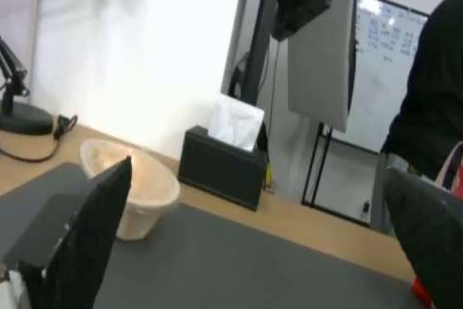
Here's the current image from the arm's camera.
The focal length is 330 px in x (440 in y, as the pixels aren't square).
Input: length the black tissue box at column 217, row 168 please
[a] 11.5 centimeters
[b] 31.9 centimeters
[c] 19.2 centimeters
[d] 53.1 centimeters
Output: [c] 19.2 centimeters
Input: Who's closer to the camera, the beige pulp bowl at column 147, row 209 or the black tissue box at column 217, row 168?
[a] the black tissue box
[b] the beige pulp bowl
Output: [b] the beige pulp bowl
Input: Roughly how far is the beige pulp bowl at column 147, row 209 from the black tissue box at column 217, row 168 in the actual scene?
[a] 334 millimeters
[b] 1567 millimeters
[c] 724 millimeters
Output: [a] 334 millimeters
